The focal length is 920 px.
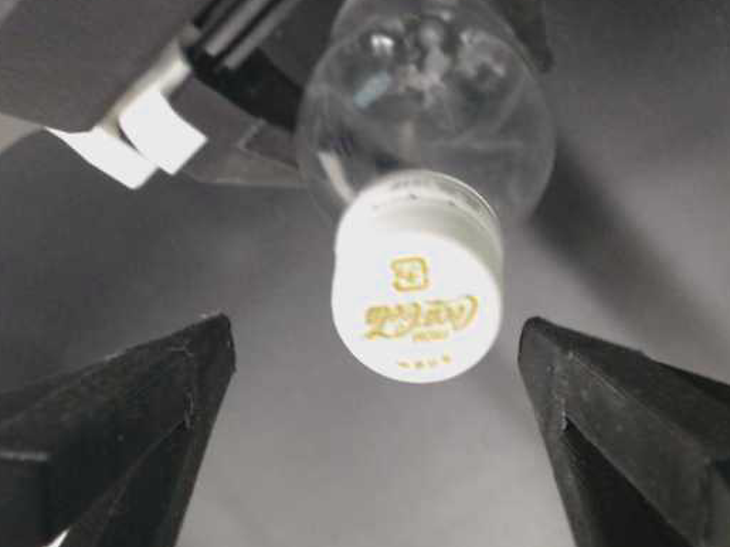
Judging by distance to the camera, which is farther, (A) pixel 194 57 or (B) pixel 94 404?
(A) pixel 194 57

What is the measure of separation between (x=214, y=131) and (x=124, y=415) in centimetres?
14.5

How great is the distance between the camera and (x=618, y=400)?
11.6cm

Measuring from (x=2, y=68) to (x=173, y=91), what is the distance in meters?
0.100

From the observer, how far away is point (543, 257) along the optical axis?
370mm

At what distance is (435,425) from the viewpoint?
0.413 meters

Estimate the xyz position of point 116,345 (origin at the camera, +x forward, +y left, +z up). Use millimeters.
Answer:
(407, 110, -32)

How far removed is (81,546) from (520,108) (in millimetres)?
149

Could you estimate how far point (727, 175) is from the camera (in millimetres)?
348

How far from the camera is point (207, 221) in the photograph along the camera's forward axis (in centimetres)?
37.4

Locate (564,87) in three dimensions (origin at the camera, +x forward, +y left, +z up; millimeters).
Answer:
(337, -73, 68)

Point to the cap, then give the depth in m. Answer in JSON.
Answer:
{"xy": [417, 298], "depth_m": 0.161}

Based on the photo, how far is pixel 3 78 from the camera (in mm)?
144

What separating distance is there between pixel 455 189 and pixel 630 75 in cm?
18.6

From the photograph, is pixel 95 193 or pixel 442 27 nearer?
pixel 442 27

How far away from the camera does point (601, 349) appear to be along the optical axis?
0.130m

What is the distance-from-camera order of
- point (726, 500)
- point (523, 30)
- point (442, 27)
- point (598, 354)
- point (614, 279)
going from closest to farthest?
point (726, 500) → point (598, 354) → point (442, 27) → point (523, 30) → point (614, 279)

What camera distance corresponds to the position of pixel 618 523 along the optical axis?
122 mm
